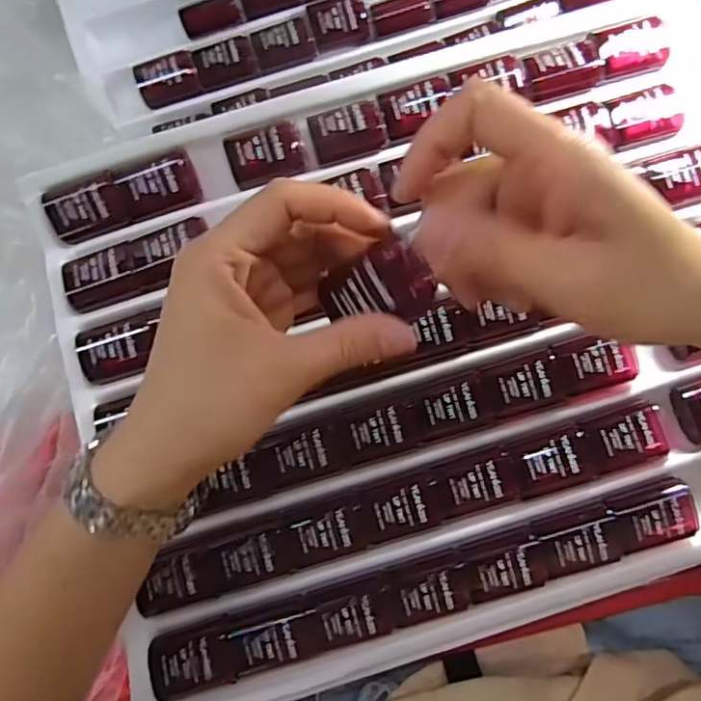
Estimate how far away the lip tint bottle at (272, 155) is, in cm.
32.6
